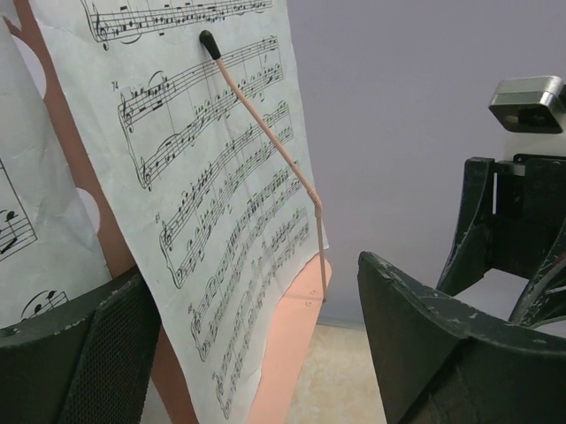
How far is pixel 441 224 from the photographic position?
756 millimetres

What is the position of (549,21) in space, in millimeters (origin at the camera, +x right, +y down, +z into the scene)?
(372, -266, 549)

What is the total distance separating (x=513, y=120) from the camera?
0.975 ft

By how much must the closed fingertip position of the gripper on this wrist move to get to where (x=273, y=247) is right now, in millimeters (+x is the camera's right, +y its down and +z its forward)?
(1, 6, 124)

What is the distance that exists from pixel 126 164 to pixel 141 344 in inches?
2.19

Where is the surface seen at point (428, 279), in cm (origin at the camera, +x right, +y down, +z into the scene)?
(30.5, 14.3, 82.1)

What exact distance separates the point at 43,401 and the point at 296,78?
0.864ft

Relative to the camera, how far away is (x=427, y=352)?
3.46 inches

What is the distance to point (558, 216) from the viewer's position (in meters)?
0.289

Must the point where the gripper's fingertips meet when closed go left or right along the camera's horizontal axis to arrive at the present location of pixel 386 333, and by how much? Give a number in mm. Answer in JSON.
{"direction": "right", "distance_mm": 39}

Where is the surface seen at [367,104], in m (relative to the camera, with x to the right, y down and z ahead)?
(0.146, -0.187, 0.672)

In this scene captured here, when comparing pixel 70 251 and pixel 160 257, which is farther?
pixel 160 257

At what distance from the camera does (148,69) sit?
0.132 meters

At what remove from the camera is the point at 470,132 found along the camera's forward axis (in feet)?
2.161

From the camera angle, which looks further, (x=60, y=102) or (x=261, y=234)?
(x=261, y=234)

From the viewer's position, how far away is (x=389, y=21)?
59.3cm

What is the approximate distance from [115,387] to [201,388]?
0.073 m

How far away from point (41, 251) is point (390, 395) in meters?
0.105

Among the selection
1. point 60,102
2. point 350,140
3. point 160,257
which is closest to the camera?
point 60,102

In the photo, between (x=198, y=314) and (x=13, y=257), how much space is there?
84 millimetres

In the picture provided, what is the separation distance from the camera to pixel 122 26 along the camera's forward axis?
0.119m

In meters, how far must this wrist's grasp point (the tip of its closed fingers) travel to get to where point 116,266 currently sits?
0.054

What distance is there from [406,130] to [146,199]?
628 millimetres

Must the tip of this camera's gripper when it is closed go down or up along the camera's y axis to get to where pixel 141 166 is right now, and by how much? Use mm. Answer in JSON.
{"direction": "up", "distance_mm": 34}

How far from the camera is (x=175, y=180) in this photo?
5.80 inches

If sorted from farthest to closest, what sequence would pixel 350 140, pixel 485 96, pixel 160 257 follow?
1. pixel 350 140
2. pixel 485 96
3. pixel 160 257

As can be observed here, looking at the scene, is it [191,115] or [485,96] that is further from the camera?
[485,96]
